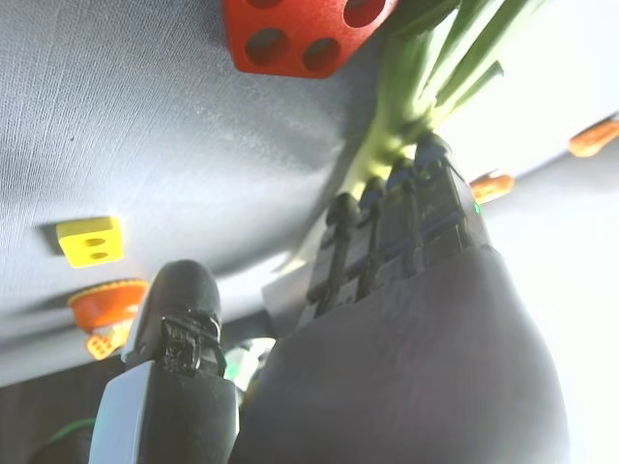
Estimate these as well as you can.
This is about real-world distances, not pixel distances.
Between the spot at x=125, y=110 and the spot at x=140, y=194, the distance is 5.6 centimetres.
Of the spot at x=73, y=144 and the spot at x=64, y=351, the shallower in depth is the spot at x=73, y=144.
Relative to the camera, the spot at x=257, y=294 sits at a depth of 57.1 centimetres.
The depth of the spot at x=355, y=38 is 9.6 centimetres.
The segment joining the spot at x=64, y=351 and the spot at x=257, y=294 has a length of 28.1 centimetres.
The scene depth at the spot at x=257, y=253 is 32.0 centimetres.
